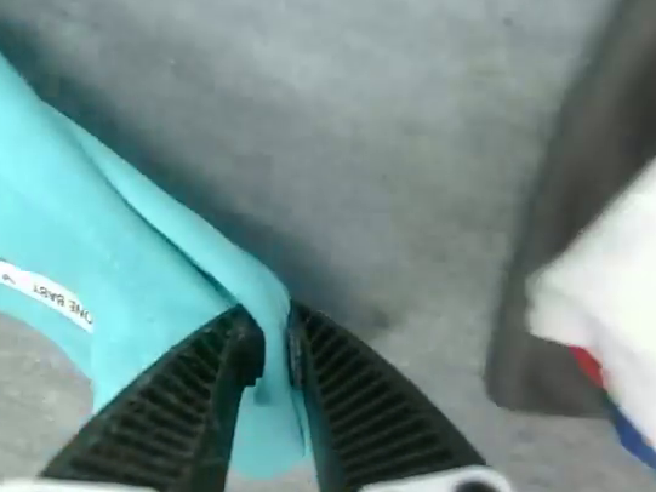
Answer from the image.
1. Point [363, 432] — depth (mm)? Use a full sentence.
The depth at point [363, 432] is 93 millimetres.
2. Point [391, 144]: more than 120 millimetres from the lens or not? Answer yes or no.
yes
3. how far apart point [520, 15] and point [593, 440]
In mm, please. Use a full sentence.
The 3D distance between point [520, 15] and point [593, 440] comes to 146 millimetres.
